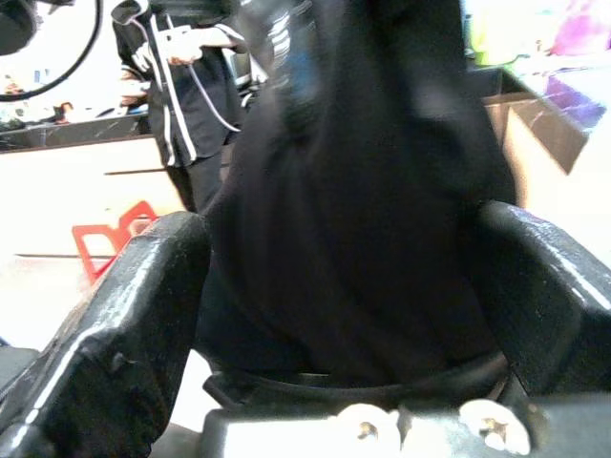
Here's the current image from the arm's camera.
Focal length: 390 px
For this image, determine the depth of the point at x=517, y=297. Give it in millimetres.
77 mm
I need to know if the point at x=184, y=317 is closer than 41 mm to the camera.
no
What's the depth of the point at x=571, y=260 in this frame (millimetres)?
66 mm
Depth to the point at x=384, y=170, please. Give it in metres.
0.09 m
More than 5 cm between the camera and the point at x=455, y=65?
yes
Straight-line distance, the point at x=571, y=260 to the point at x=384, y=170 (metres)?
0.04 m
